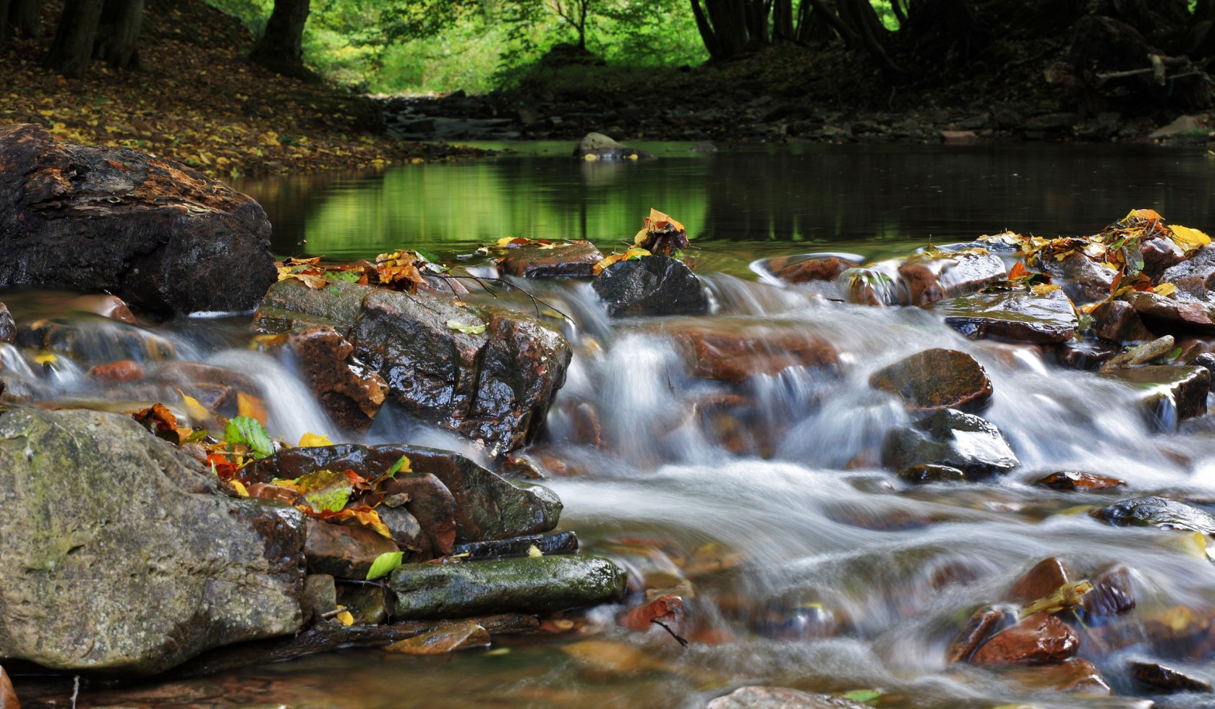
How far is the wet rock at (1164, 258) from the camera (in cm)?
716.4
